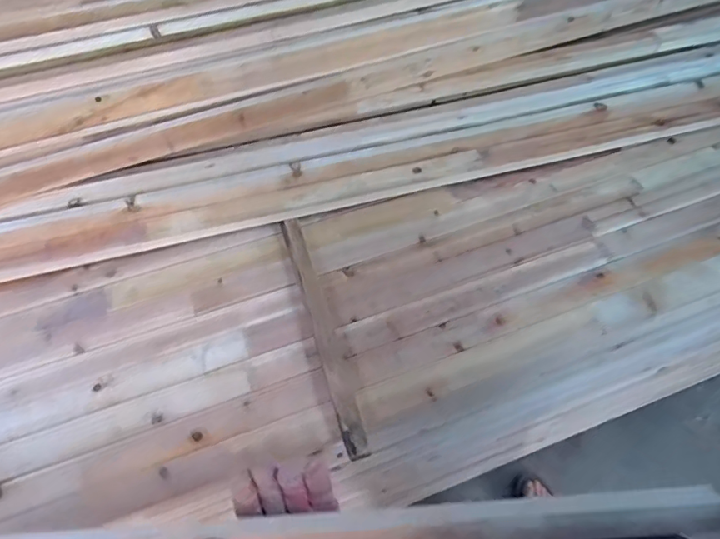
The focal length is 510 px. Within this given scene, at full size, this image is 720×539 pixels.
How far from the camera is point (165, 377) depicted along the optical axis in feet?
1.944

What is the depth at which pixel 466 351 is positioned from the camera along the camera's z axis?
0.597 meters

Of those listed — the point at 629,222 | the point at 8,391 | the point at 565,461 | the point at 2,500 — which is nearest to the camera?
the point at 2,500

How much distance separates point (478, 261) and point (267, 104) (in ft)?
1.197

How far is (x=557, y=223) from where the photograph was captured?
2.211ft

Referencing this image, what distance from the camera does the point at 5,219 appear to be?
66.6 centimetres

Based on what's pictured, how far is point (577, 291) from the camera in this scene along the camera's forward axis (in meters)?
0.618

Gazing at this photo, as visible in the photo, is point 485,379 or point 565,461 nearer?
point 485,379

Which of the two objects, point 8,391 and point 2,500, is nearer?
point 2,500

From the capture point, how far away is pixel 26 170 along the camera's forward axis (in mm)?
669

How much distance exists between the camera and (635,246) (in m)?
0.636

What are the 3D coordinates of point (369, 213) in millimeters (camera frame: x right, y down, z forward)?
(13, -76, 698)

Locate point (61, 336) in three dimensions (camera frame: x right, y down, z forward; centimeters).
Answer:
(-36.4, 8.2, 62.5)

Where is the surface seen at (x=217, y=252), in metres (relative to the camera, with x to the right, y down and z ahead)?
(-0.192, -0.024, 0.689)

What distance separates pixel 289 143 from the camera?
0.738 m

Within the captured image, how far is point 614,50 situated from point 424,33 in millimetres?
279

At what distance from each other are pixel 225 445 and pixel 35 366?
0.260 meters

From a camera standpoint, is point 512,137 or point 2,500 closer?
point 2,500

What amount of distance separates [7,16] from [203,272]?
18.83 inches

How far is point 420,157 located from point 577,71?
0.868 ft

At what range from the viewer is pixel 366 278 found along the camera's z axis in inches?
26.11

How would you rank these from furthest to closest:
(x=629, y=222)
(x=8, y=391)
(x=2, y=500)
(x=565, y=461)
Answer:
(x=565, y=461)
(x=629, y=222)
(x=8, y=391)
(x=2, y=500)

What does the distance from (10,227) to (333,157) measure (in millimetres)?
428
